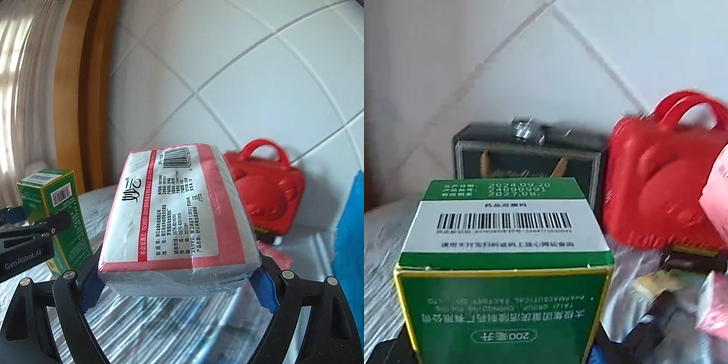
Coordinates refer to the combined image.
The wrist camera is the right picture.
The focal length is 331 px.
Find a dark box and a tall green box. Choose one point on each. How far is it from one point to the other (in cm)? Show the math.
Dark box: at (527, 161), depth ≈ 56.9 cm
Tall green box: at (503, 311), depth ≈ 8.1 cm
Difference in the image plane ≈ 14.6 cm
Depth difference = 56.9 - 8.1 = 48.8 cm
Total distance = sqrt(difference in the image plane^2 + depth difference^2) = sqrt(14.6^2 + 48.8^2) = 50.9 cm
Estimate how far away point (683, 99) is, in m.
0.444
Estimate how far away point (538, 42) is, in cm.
56.0
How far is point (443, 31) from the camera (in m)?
0.588
